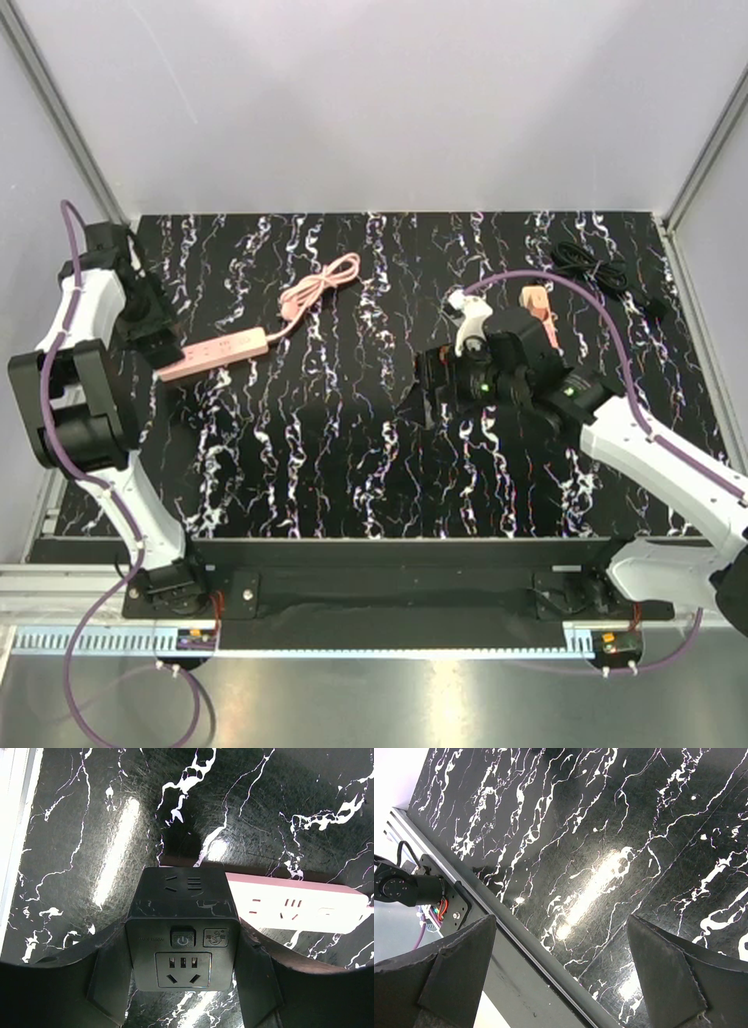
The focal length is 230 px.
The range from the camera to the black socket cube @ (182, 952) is 12.0 cm.
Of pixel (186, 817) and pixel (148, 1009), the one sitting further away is pixel (148, 1009).
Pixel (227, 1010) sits 30.5 cm from the camera.
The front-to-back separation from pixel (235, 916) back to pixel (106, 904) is 11.1 cm.
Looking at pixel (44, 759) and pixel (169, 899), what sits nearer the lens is pixel (169, 899).
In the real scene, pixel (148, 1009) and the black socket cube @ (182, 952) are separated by 21.9 cm, point to point.
